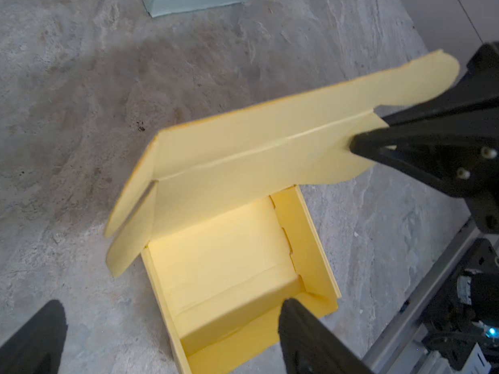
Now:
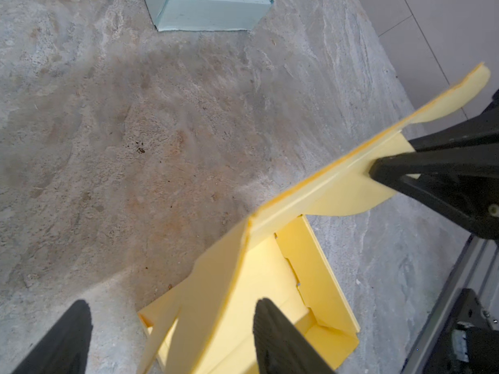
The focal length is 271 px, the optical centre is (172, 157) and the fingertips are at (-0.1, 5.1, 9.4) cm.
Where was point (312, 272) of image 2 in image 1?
[303, 242]
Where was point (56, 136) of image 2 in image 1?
[68, 122]
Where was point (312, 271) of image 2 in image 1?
[303, 241]
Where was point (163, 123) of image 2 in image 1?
[161, 103]
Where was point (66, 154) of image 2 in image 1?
[78, 137]
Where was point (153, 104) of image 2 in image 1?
[150, 86]
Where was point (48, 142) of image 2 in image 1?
[63, 129]
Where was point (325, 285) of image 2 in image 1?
[313, 254]
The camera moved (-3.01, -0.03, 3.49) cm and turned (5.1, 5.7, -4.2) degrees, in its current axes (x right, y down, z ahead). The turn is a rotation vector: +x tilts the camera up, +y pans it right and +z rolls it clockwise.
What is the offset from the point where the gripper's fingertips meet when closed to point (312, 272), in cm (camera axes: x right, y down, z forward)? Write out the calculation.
Match in image 1: (303, 242)
Lens distortion: small
With the camera's turn undone = (303, 242) rotated by (-5.1, -5.7, 4.2) degrees = (268, 274)
Disparity in x = 268 - 312 = -44 px
Pixels from centre = 268 - 172 = 96 px
Depth = (focal length * move right - pixels from centre * move ahead) / disparity = (271 * (-3.01) - 96 * 3.49) / (-44) = (-815.71 - 335.04) / (-44) = -1150.75 / (-44) = 26.2 cm
Right of the camera: about 13.7 cm
Down from the camera: about 10.3 cm
From the fingertips = (right, down, depth) - fingertips = (13.7, 10.3, 26.2) - (-0.1, 5.1, 9.4) = (13.8, 5.2, 16.8) cm
Is that point where the fingertips would close? no
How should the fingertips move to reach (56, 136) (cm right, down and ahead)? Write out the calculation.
Match in image 1: (68, 122)
Lens distortion: small
With the camera's turn undone = (68, 122) rotated by (-5.1, -5.7, 4.2) degrees = (39, 137)
Disparity in x = 39 - 56 = -17 px
Pixels from centre = 39 - 172 = -133 px
Depth = (focal length * move right - pixels from centre * move ahead) / disparity = (271 * (-3.01) - (-133) * 3.49) / (-17) = (-815.71 - (-464.17)) / (-17) = -351.54 / (-17) = 20.7 cm
Right of the camera = (x - centre x) * depth / focal length = (56 - 172) * 20.7 / 271 = -8.9 cm
Down from the camera = (y - centre y) * depth / focal length = (136 - 157) * 20.7 / 271 = -1.6 cm
From the fingertips = (right, down, depth) - fingertips = (-8.9, -1.6, 20.7) - (-0.1, 5.1, 9.4) = (-8.8, -6.7, 11.3) cm
Is that point where the fingertips would close? no
